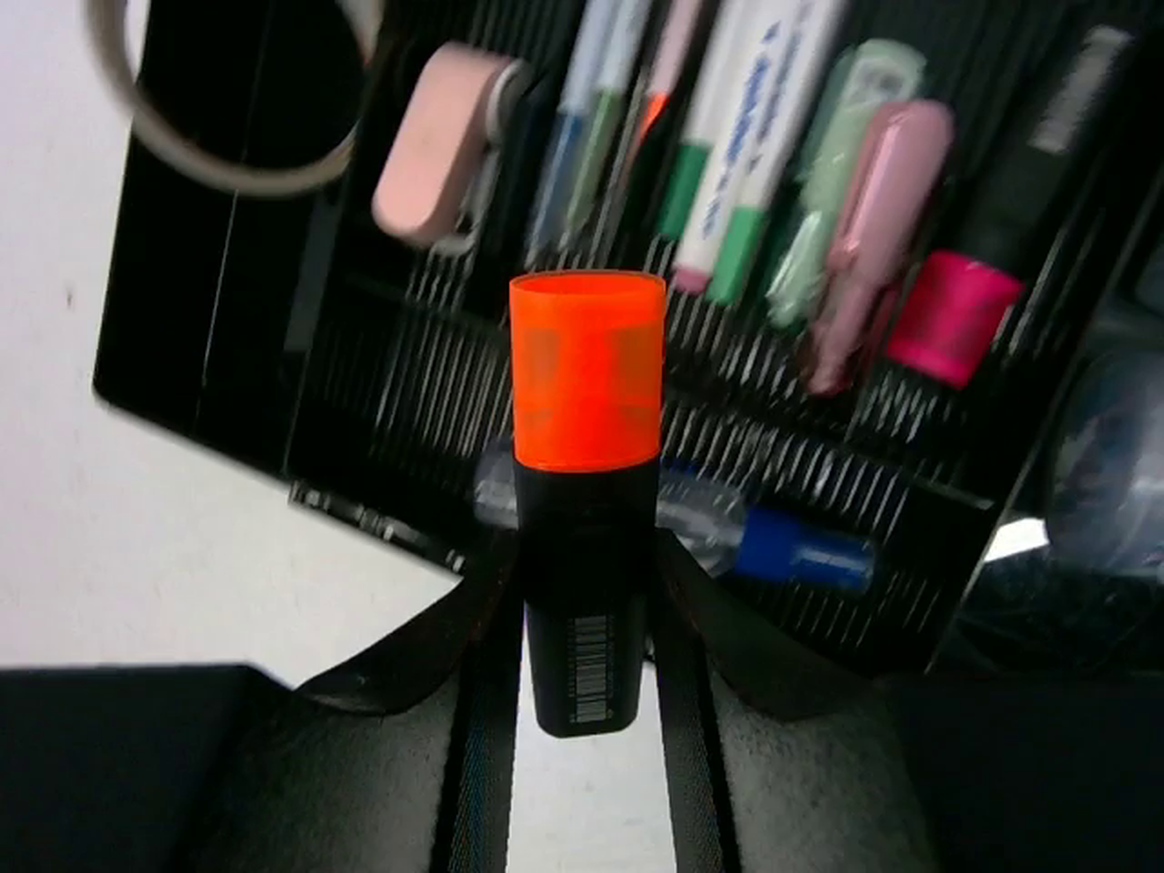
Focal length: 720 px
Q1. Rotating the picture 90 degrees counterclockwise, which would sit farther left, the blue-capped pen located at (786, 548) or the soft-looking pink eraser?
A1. the soft-looking pink eraser

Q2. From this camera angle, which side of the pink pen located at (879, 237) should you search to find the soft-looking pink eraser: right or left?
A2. left

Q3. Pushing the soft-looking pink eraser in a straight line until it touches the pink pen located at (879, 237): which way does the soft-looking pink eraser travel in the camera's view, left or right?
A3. right

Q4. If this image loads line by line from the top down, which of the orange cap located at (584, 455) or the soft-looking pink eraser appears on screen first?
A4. the soft-looking pink eraser

